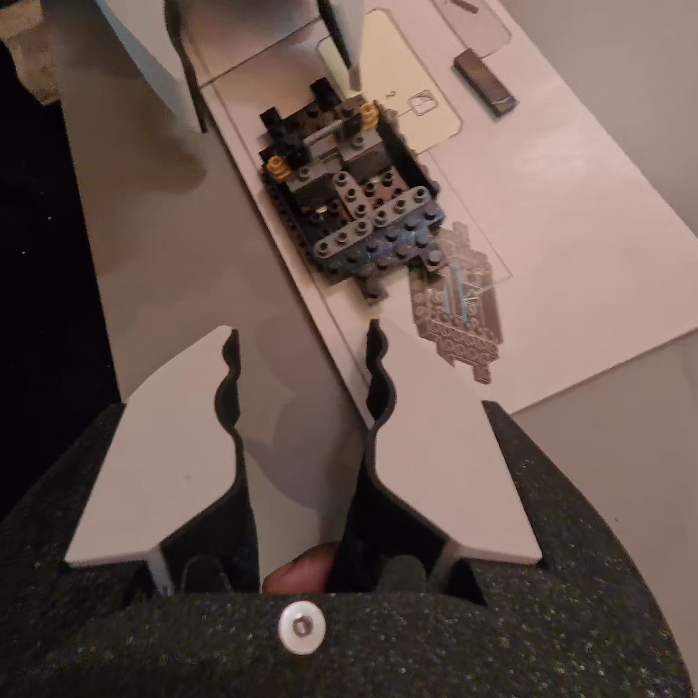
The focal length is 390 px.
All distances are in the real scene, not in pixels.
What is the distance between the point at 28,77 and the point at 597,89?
29.2 centimetres

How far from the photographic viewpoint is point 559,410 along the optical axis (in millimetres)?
143

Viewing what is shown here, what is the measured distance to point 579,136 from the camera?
162mm

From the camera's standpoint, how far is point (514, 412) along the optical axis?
144 mm

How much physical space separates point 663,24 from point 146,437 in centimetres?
23.5

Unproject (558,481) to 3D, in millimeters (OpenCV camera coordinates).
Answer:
(38, 25, 77)

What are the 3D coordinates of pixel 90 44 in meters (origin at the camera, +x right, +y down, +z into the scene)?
(-0.138, -0.161, 0.198)

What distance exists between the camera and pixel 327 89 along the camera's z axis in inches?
6.55

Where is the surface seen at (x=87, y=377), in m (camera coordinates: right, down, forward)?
(-0.133, 0.015, 0.185)

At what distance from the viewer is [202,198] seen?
0.173m

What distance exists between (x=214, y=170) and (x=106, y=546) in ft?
0.537

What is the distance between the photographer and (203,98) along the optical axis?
181mm

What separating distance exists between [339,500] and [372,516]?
2.93 inches

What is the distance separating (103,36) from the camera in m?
0.198

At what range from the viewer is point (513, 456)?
0.081 meters

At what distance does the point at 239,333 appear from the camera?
15.9cm

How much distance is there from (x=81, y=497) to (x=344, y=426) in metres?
0.094

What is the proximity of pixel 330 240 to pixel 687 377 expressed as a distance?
0.129 metres
